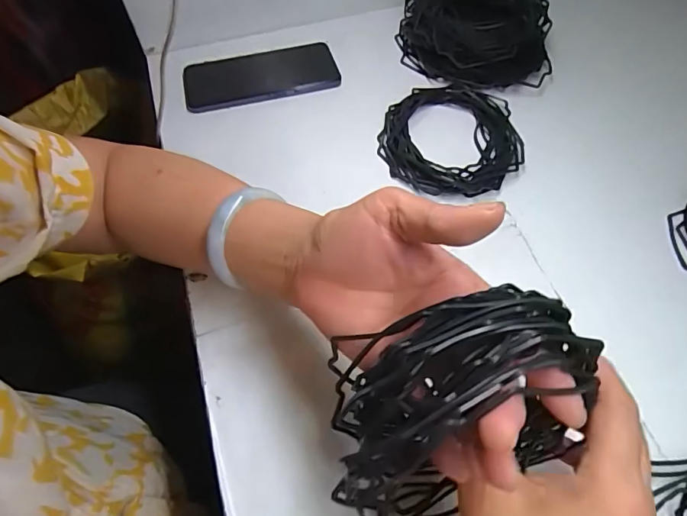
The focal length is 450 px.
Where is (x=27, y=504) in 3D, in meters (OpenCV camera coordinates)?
(-0.180, 0.141, 0.254)

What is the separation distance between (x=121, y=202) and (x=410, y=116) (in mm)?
275

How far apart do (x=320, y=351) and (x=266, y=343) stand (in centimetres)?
4.1

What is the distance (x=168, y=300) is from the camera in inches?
28.20

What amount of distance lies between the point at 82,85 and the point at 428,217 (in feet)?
2.578

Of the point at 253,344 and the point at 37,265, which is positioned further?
the point at 37,265

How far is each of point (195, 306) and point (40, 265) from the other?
1.387 ft

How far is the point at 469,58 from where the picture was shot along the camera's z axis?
1.517ft

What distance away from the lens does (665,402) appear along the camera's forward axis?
361mm

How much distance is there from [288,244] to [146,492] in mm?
307

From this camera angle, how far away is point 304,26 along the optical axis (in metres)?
0.551

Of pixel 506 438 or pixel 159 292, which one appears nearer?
pixel 506 438

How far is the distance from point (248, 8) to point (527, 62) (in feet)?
1.121

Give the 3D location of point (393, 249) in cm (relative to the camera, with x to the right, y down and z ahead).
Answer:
(2.4, -0.4, 21.6)

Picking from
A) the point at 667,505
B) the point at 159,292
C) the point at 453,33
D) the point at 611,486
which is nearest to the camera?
the point at 611,486

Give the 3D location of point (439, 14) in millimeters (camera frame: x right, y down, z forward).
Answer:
(103, -261, 478)

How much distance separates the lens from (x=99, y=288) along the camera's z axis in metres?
0.710

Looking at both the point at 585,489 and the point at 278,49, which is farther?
the point at 278,49

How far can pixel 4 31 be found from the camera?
25.76 inches

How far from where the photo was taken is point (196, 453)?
73.4cm

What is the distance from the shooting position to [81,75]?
74.1 cm

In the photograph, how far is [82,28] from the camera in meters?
0.692

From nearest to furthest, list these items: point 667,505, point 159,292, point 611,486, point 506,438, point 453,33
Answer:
point 506,438, point 611,486, point 667,505, point 453,33, point 159,292
